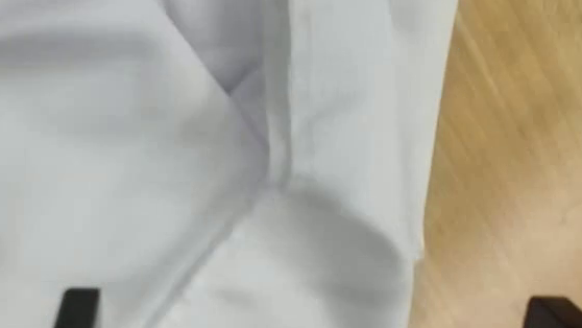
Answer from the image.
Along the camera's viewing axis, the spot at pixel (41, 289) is 223 millimetres out.
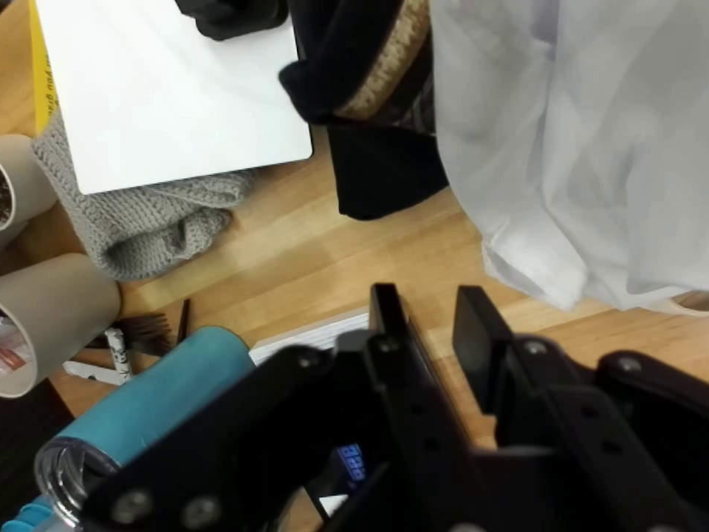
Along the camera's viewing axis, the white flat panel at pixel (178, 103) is 373 millimetres out.
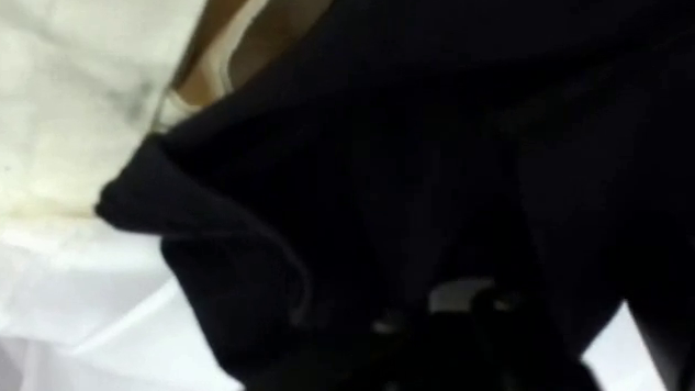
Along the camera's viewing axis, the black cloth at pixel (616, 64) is 146 millimetres out.
